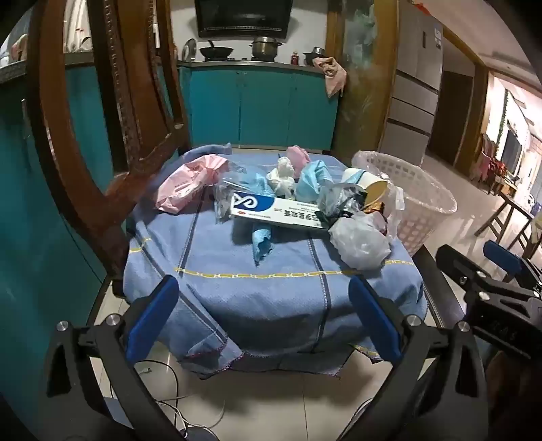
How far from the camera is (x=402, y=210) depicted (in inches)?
8.42

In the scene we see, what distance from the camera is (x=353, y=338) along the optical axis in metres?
0.25

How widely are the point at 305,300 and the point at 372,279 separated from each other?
0.09 metres

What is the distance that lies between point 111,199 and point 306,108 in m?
1.77

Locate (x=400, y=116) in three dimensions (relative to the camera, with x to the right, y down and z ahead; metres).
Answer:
(1.268, -0.934, 1.429)

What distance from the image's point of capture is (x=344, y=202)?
257 millimetres

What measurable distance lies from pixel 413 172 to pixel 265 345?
1.915 feet

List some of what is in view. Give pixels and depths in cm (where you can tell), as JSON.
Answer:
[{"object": "crumpled white plastic bag", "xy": [359, 243], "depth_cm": 21.4}, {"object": "blue cloth", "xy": [271, 282], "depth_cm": 22.5}, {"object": "tiled floor", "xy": [257, 404]}, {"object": "white lattice bin", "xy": [417, 204], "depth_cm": 29.8}, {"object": "carved wooden chair", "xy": [112, 136], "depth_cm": 20.2}, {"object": "pink packet", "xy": [188, 183], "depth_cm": 32.3}]

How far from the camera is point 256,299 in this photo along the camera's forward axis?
0.21 meters

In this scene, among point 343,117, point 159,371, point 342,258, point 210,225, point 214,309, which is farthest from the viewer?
point 343,117

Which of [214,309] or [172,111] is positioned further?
[172,111]

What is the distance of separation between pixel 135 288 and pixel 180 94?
0.44 m

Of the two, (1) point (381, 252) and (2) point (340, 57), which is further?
(2) point (340, 57)

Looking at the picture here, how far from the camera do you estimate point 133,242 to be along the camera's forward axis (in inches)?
8.62

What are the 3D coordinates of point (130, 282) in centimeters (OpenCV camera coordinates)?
(-14.8, 7.2, 19.2)

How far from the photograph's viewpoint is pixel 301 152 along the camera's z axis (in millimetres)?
395

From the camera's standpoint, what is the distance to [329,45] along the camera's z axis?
151.1cm

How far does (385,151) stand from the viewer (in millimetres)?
1656
